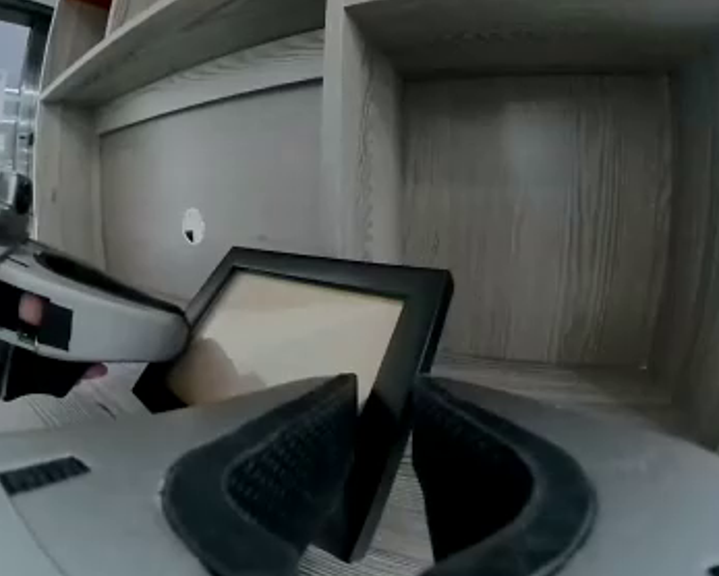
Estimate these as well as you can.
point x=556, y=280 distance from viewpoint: 24.7 centimeters
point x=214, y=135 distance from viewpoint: 35.9 centimeters
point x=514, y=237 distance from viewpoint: 25.2 centimeters
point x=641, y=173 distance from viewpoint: 19.1 centimeters
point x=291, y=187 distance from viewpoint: 33.0 centimeters
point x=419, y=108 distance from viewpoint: 25.3 centimeters
